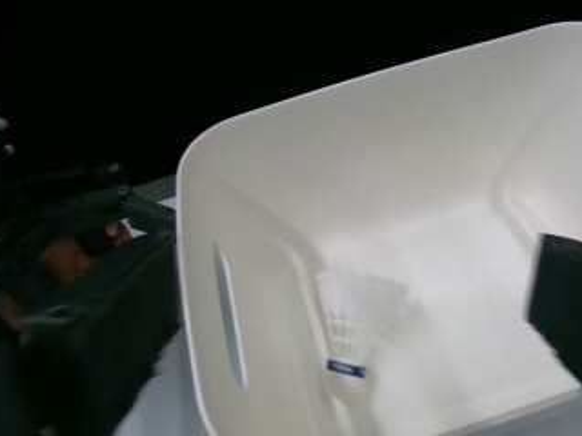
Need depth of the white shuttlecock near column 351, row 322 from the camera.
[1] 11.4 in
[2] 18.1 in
[1]
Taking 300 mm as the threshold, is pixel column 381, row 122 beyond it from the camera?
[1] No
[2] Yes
[1]
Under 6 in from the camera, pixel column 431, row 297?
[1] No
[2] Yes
[1]
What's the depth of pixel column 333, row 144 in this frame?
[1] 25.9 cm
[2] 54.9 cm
[1]
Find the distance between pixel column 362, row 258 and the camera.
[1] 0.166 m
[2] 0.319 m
[2]
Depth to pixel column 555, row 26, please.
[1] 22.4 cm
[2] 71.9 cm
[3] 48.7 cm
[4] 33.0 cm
[1]
